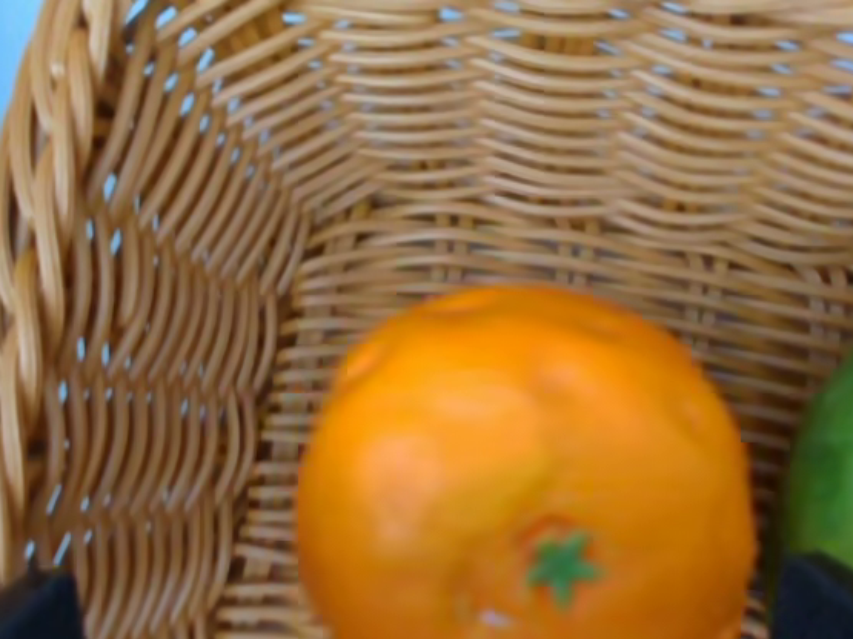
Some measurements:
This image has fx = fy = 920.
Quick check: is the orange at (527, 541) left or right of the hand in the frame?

right

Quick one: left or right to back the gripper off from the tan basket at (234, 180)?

right

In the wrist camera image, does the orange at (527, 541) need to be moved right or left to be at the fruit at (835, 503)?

right

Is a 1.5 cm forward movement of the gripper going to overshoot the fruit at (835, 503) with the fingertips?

no

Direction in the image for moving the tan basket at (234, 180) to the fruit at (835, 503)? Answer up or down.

down

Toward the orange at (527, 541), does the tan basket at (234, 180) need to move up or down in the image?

down

